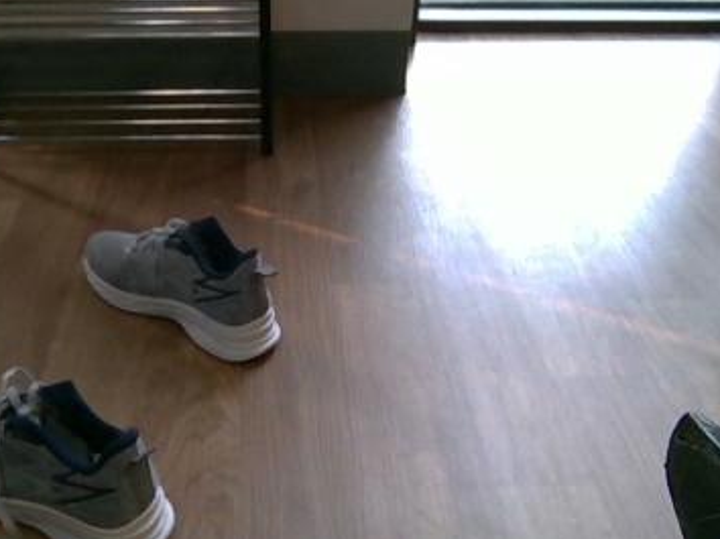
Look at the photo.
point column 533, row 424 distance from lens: 0.816 meters
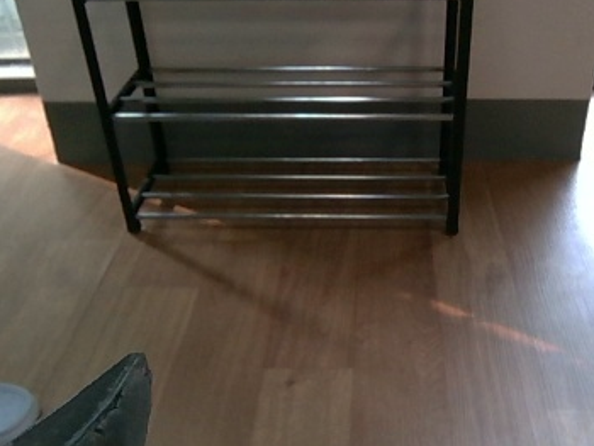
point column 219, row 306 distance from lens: 0.901 meters
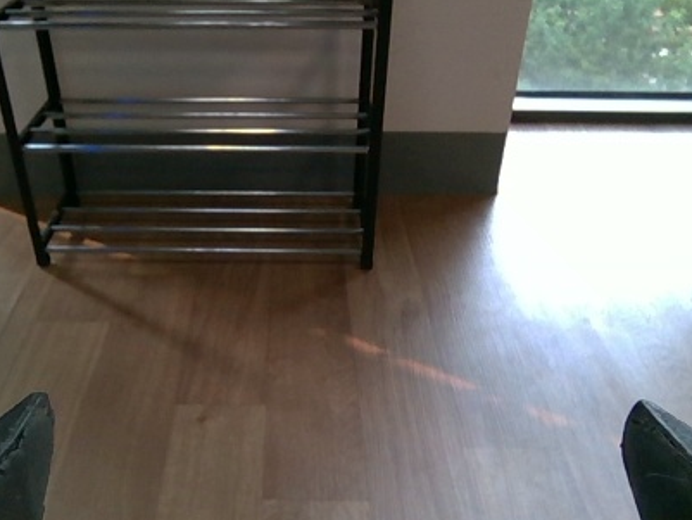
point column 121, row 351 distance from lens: 0.848 meters
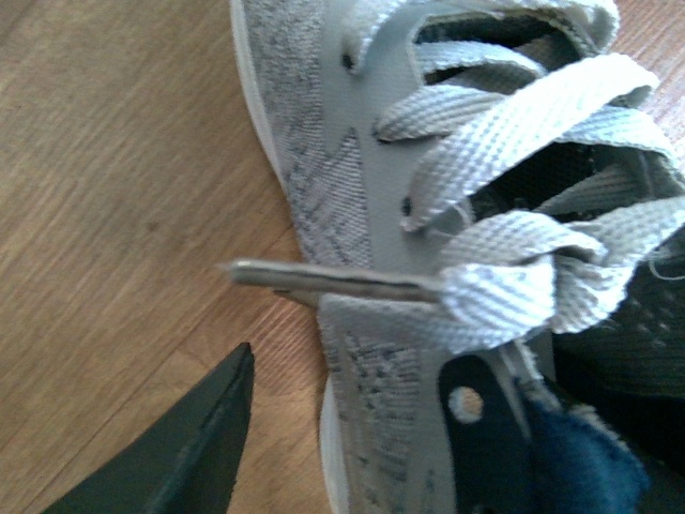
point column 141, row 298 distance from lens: 0.142 meters
